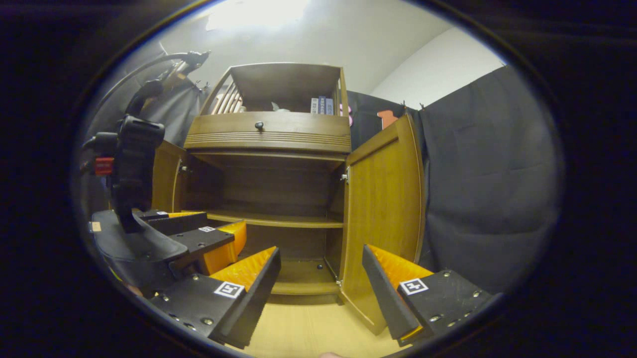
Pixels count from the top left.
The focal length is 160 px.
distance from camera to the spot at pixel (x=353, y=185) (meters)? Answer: About 0.416 m.
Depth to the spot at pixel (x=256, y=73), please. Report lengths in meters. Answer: About 0.570 m.
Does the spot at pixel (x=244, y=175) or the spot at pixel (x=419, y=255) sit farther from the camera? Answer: The spot at pixel (x=244, y=175).
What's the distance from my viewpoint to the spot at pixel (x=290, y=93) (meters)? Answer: About 0.760 m.
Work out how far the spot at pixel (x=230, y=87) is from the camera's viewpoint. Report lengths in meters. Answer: About 0.568 m.
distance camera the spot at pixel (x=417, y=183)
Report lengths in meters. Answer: About 0.186 m.
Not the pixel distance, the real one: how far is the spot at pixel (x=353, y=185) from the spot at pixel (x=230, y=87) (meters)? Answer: About 0.787 m.
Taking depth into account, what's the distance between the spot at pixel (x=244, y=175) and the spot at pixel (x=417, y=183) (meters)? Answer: About 0.710 m.
